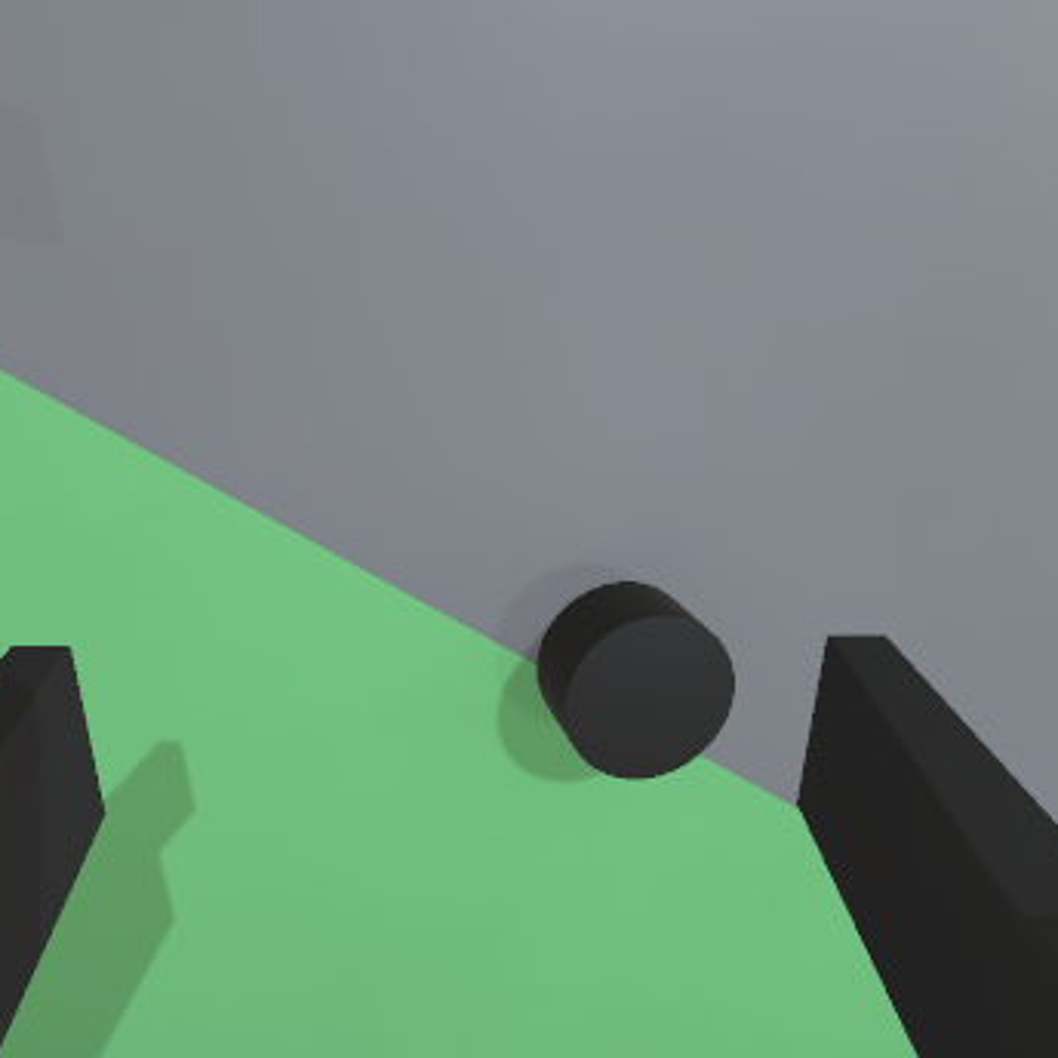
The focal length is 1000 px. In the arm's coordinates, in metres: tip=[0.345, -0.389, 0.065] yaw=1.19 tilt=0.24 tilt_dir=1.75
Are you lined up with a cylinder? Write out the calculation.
Cylinder: at (635, 681)
Going straight down, the gripper lands at: (318, 422)
Offset right in the picture ≈ 0.066 m
Offset up in the picture ≈ -0.058 m
Picture right, in the arm's axes = (cos(yaw), sin(yaw)) = (cos(1.19), sin(1.19)) = (0.372, 0.928)
Picture up, in the arm's axes = (-sin(yaw), cos(yaw)) = (-0.928, 0.372)
Move = offset right * picture right + offset up * picture up = 0.066 * (0.372, 0.928) + (-0.058) * (-0.928, 0.372) = (0.078, 0.040) m
New position = tip + move = (0.345, -0.389) + (0.078, 0.040) = (0.423, -0.349) m
Distance to move = sqrt(0.078^2 + 0.040^2) = 0.088 m
Lined up (within 0.02 m)? 0.088 >= 0.02, so no
